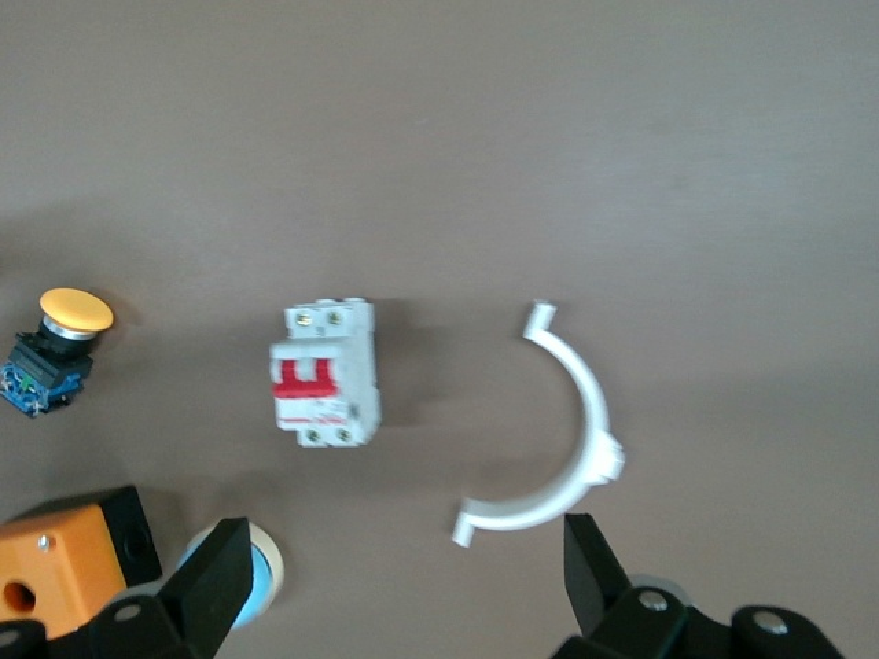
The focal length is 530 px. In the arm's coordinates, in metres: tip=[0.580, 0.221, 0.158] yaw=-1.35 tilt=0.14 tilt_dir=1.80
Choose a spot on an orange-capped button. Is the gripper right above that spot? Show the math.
Orange-capped button: pixel (55, 343)
Going straight down, the gripper lands at: (460, 400)
Gap right in the image ≈ -0.241 m
Gap up in the image ≈ 0.038 m
Image right, in the arm's axes = (cos(yaw), sin(yaw)) = (cos(-1.35), sin(-1.35)) = (0.219, -0.976)
Image up, in the arm's axes = (-sin(yaw), cos(yaw)) = (0.976, 0.219)
Move = gap right × image right + gap up × image up = -0.241 × (0.219, -0.976) + 0.038 × (0.976, 0.219) = (-0.016, 0.244) m
Target = tip + move = (0.580, 0.221) + (-0.016, 0.244) = (0.564, 0.465) m
Length of the move = √((-0.016)² + 0.244²) = 0.245 m
Lined up (within 0.02 m)? 0.245 ≥ 0.02, so no
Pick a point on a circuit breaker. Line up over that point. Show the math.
Circuit breaker: pixel (327, 374)
Going straight down, the gripper lands at: (460, 400)
Gap right in the image ≈ -0.058 m
Gap up in the image ≈ 0.027 m
Image right, in the arm's axes = (cos(yaw), sin(yaw)) = (cos(-1.35), sin(-1.35)) = (0.219, -0.976)
Image up, in the arm's axes = (-sin(yaw), cos(yaw)) = (0.976, 0.219)
Move = gap right × image right + gap up × image up = -0.058 × (0.219, -0.976) + 0.027 × (0.976, 0.219) = (0.014, 0.063) m
Target = tip + move = (0.580, 0.221) + (0.014, 0.063) = (0.594, 0.284) m
Length of the move = √(0.014² + 0.063²) = 0.065 m
Already lined up (within 0.02 m)? 0.065 ≥ 0.02, so no
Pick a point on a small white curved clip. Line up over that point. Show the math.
Small white curved clip: pixel (599, 456)
Going straight down, the gripper lands at: (460, 400)
Gap right in the image ≈ 0.080 m
Gap up in the image ≈ -0.028 m
Image right, in the arm's axes = (cos(yaw), sin(yaw)) = (cos(-1.35), sin(-1.35)) = (0.219, -0.976)
Image up, in the arm's axes = (-sin(yaw), cos(yaw)) = (0.976, 0.219)
Move = gap right × image right + gap up × image up = 0.080 × (0.219, -0.976) + (-0.028) × (0.976, 0.219) = (-0.010, -0.084) m
Target = tip + move = (0.580, 0.221) + (-0.010, -0.084) = (0.570, 0.137) m
Length of the move = √((-0.010)² + (-0.084)²) = 0.085 m
Already lined up (within 0.02 m)? 0.085 ≥ 0.02, so no
